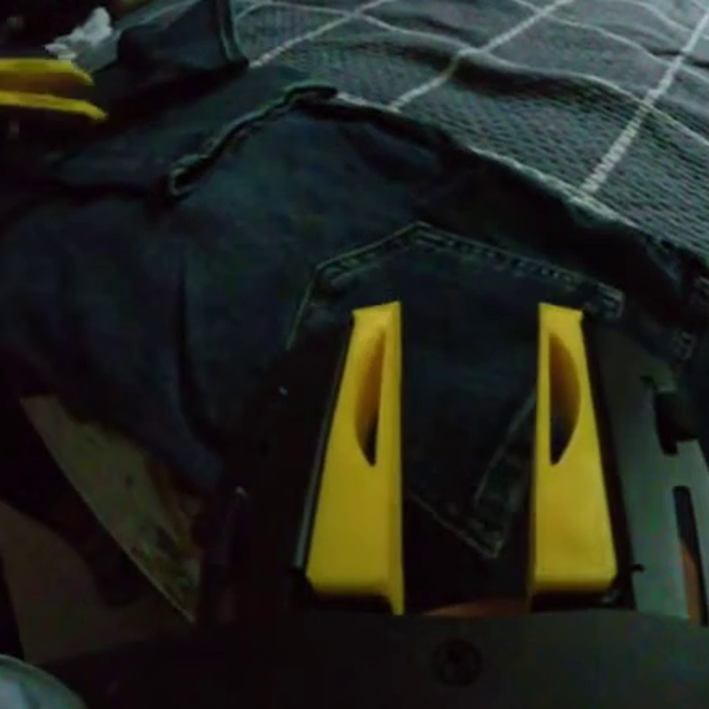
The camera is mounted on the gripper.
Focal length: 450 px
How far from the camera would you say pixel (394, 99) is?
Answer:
0.611 meters
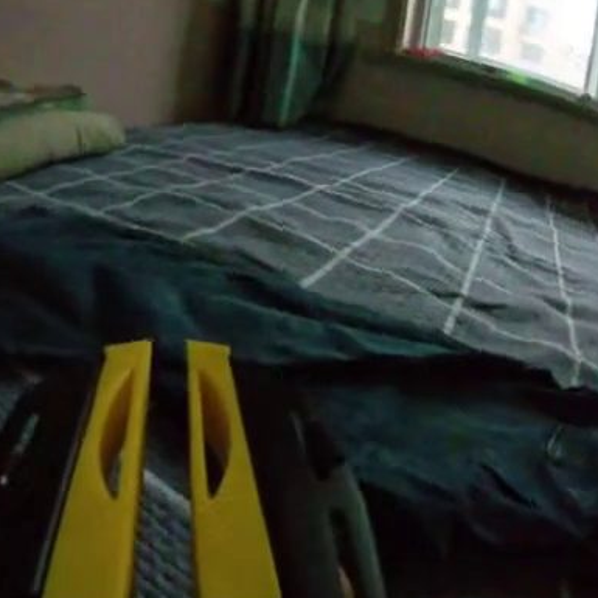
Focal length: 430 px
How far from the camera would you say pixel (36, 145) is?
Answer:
1.361 meters
